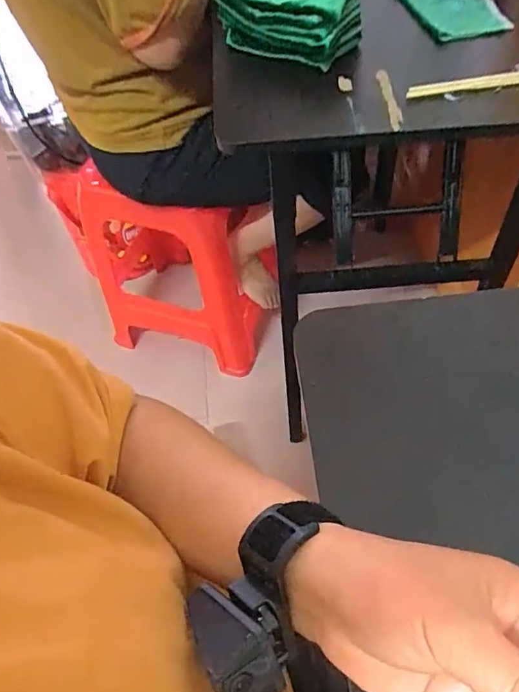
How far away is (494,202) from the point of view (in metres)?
0.715

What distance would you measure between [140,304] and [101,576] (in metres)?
1.085

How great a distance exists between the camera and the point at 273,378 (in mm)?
1275

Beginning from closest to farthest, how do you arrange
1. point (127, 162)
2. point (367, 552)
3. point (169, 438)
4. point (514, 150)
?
point (367, 552) → point (169, 438) → point (514, 150) → point (127, 162)

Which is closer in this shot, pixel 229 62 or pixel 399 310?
pixel 399 310

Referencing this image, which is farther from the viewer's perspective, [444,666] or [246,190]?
[246,190]

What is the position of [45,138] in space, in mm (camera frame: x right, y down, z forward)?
(-424, -400, 1139)

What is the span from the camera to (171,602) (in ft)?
0.785

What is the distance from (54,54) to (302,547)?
0.837m

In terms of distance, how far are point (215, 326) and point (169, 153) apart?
1.388 ft

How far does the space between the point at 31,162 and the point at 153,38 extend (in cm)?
58.0

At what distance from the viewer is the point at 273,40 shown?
0.718 metres

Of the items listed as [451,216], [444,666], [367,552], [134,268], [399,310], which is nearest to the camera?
[444,666]

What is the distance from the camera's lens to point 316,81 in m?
0.722

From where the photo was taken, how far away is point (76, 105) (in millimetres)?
876

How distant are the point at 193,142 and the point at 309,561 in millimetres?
800

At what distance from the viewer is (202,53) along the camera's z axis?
797 mm

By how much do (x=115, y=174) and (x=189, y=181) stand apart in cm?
13.7

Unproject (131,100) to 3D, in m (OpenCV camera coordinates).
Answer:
(-0.184, -0.353, 0.842)

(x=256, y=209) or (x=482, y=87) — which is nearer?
(x=482, y=87)

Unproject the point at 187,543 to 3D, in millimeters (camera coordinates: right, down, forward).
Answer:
(-41, 116, 276)

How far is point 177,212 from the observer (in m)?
1.014

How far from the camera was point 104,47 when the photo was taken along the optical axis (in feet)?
2.501
